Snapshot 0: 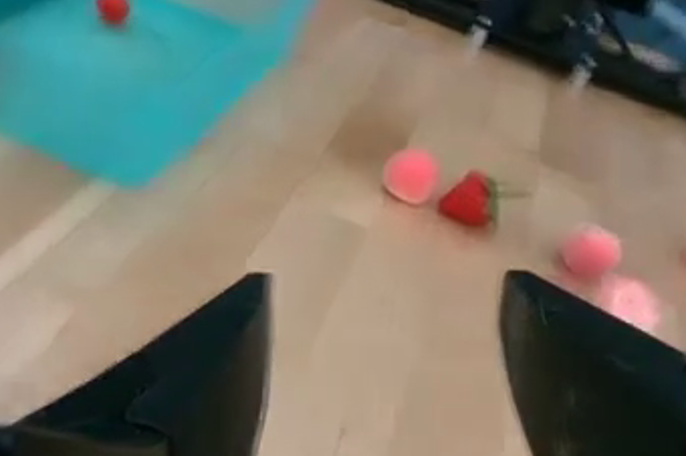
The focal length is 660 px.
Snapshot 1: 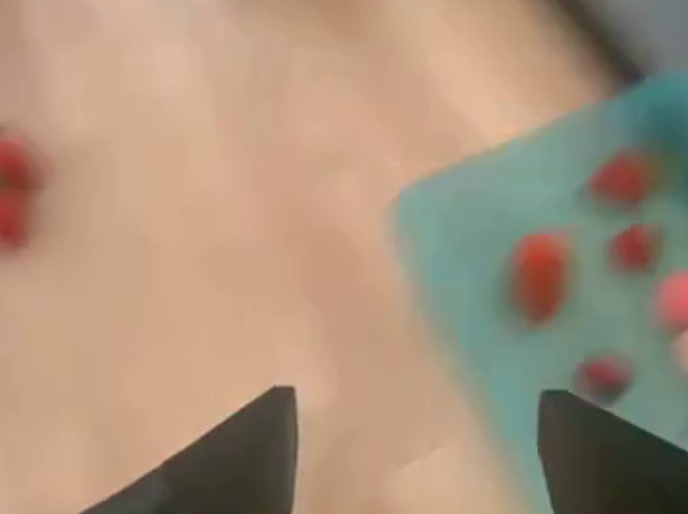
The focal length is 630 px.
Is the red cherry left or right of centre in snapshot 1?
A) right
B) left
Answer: A
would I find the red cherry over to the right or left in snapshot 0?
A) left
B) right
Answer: A
